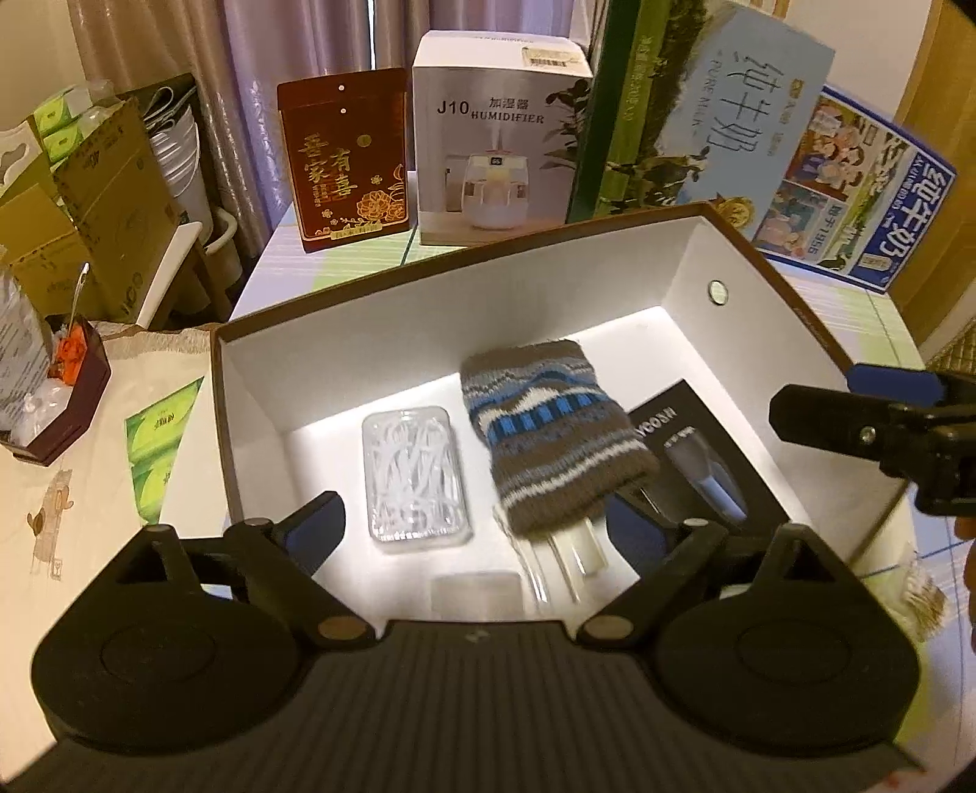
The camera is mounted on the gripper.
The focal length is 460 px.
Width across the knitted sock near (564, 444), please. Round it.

0.08m

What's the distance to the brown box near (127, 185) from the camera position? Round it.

0.71m

